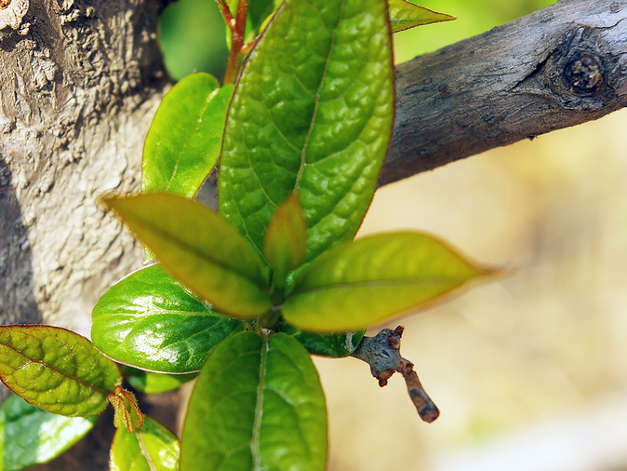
**Estimate the camera's range to pixel (606, 35). I need it in millimeters.**
130 mm

**What's the camera's distance to the leaf stem at (236, 39)? I need it in millimeters.**
145 mm

**Tell me the distance from the viewpoint to the young leaf at (375, 282). I need it in millimeters.**
99 mm

**Need depth of pixel (189, 255) from the camera. I need it in millimeters.**
98 mm

**what is distance of pixel (304, 160) to the camera
I need it in millimeters.**
119 mm

**Is pixel (376, 58) out past 58 mm from the camera?**
Yep

**If you measured straight from the young leaf at (375, 282) to the leaf stem at (236, 39) with a ruler, what would you get? I need it in millimeters.**
74 mm

